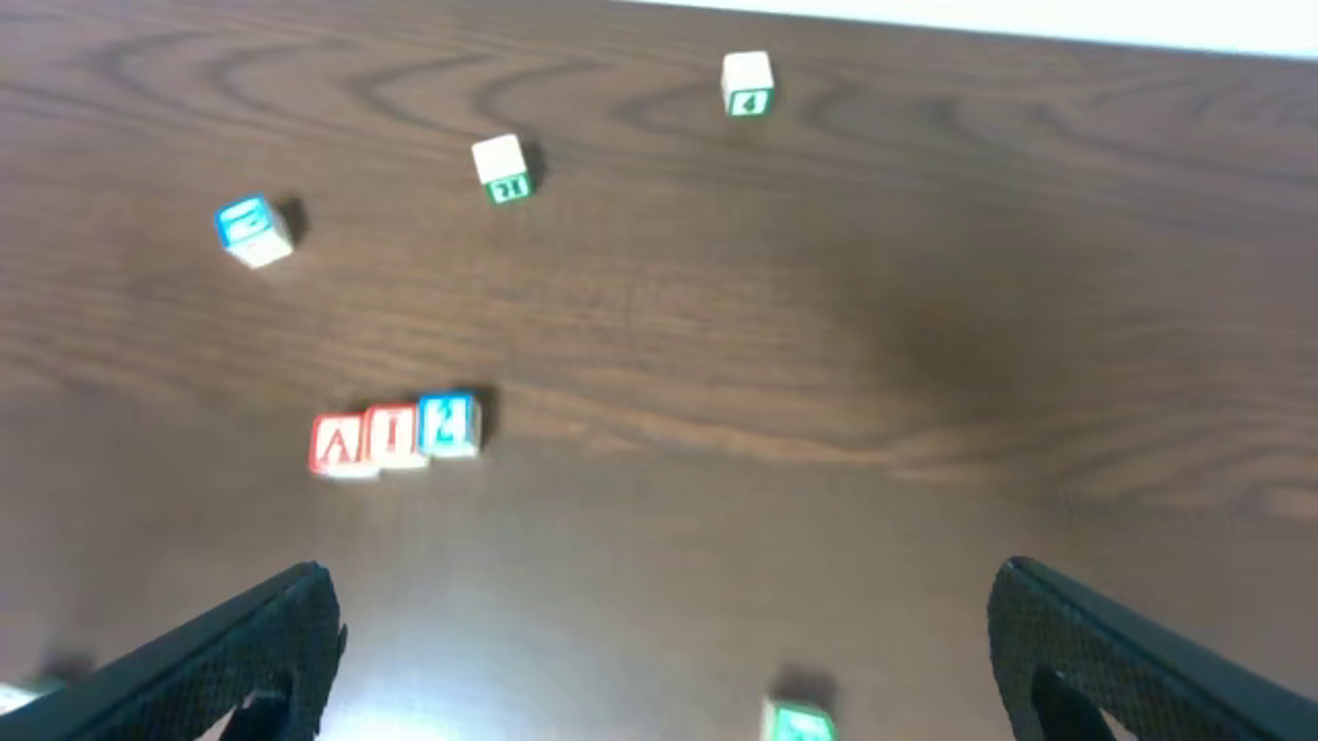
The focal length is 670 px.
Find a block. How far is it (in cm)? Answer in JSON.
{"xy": [748, 71], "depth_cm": 45.9}
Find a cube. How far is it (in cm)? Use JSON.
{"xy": [254, 233], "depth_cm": 41.6}
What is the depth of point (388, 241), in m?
0.452
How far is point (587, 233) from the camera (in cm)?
45.5
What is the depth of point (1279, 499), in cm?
40.4
